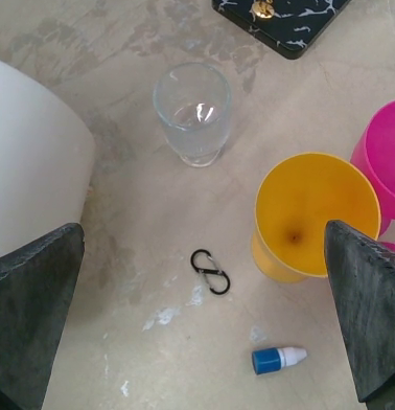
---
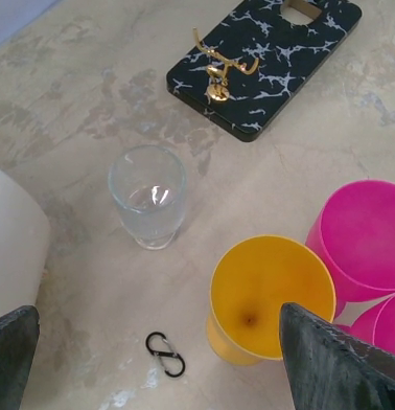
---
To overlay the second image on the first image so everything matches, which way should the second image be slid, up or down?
Up
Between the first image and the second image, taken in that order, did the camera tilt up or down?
Up
